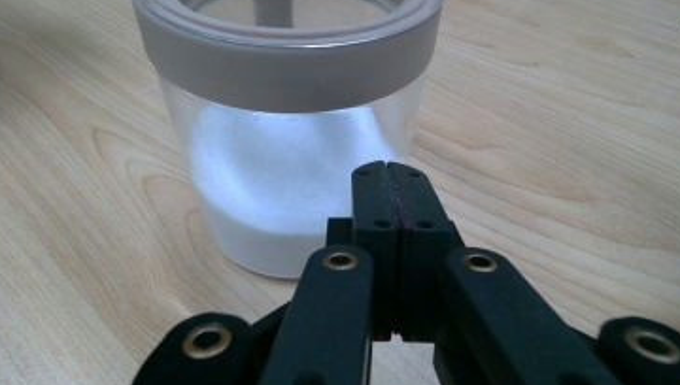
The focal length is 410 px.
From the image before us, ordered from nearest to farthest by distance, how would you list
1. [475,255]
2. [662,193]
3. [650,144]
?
[475,255] → [662,193] → [650,144]

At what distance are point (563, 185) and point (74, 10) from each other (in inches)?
12.84

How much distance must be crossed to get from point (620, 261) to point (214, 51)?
0.550 feet

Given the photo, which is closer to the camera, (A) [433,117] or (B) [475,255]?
(B) [475,255]

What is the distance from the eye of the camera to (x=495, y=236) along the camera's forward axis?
0.547 ft

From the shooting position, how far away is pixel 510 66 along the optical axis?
258 millimetres

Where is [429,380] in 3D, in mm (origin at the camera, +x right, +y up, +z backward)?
(28, -58, -127)

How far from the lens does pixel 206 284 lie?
14.7cm

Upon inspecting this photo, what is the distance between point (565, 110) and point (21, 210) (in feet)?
0.88

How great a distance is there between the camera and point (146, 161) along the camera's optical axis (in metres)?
0.19

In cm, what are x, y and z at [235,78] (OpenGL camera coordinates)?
(-2.2, 2.4, -8.7)

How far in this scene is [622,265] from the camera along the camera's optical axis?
0.16 metres

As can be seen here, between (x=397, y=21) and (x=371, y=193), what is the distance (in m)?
0.04

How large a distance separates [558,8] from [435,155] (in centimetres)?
22.6

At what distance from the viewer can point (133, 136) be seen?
19.8 cm

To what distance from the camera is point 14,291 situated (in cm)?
14.2

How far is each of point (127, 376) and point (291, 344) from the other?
0.10 metres

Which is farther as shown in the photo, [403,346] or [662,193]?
[662,193]

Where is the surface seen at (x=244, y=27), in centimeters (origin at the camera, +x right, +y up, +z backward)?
(-1.9, 3.4, -8.4)

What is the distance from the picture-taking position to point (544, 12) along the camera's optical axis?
0.32 m

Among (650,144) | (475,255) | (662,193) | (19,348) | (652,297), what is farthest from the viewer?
(650,144)

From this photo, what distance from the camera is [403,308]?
0.08m

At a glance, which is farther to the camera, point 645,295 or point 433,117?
point 433,117
